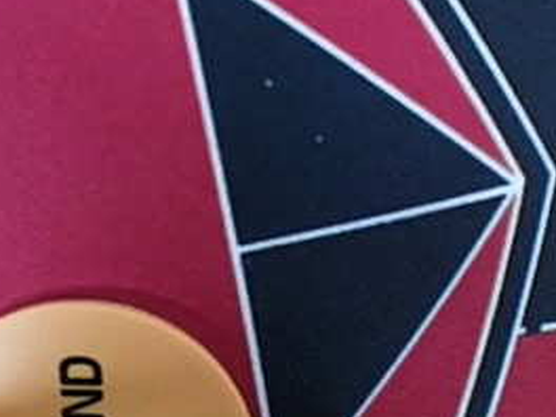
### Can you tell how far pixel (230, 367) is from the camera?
0.102 metres.

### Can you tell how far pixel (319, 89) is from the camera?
0.097 metres.

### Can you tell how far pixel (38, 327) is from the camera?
0.094 metres.

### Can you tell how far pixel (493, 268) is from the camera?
0.105 metres.

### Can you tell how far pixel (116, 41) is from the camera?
0.093 metres.

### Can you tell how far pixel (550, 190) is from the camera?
0.105 metres.

